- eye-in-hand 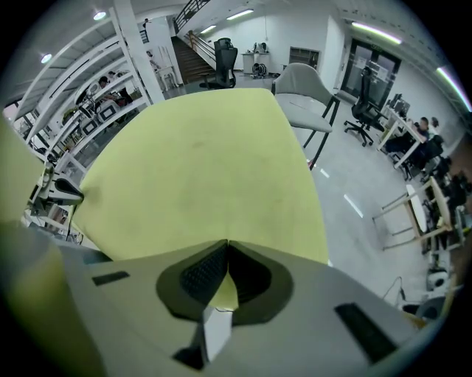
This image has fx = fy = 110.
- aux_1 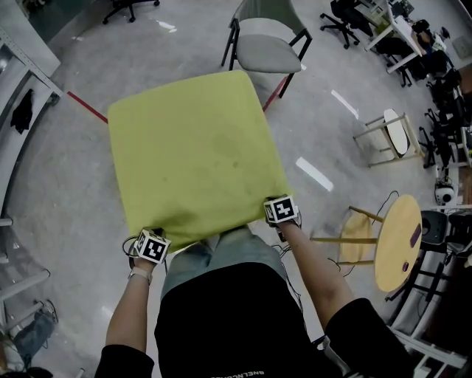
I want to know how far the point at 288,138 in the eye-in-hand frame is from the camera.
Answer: 18.0 cm
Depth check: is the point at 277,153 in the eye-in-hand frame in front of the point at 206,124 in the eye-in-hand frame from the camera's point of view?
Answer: yes
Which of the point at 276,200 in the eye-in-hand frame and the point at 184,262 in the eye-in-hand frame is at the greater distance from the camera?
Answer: the point at 276,200 in the eye-in-hand frame
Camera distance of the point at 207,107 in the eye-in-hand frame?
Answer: 29.1 cm
